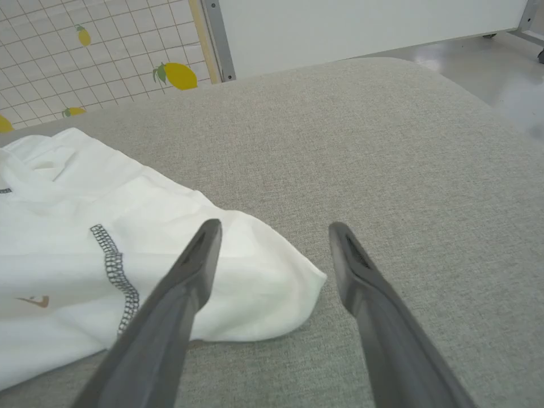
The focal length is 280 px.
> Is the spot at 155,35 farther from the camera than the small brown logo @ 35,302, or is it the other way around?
spot at 155,35
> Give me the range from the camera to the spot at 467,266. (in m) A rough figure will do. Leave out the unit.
0.16
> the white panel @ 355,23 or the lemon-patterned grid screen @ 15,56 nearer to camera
lemon-patterned grid screen
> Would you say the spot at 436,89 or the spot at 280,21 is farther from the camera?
spot at 280,21
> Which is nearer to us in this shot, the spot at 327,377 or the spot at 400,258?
spot at 327,377
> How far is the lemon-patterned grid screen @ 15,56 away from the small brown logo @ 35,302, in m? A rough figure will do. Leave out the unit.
0.91
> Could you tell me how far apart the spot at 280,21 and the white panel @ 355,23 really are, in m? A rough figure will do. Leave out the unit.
0.27
